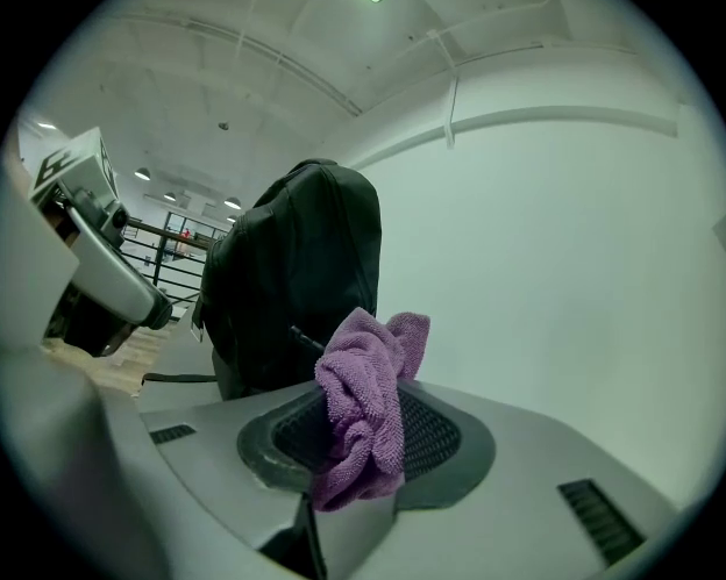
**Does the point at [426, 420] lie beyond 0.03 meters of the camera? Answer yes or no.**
yes

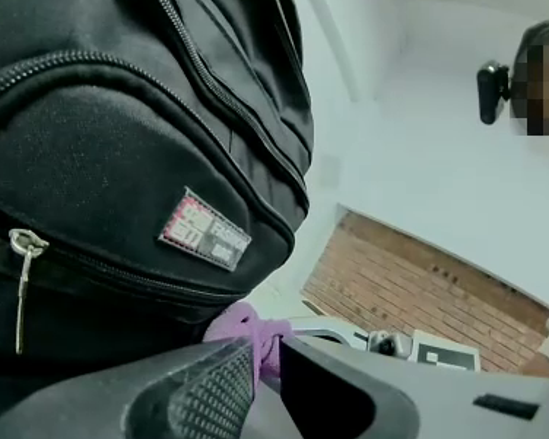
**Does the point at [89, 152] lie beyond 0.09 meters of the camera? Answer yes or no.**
no

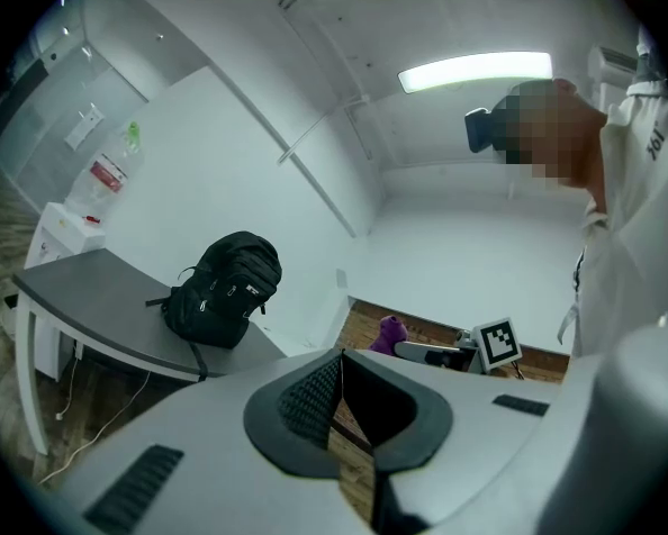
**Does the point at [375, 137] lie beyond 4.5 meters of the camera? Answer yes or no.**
no

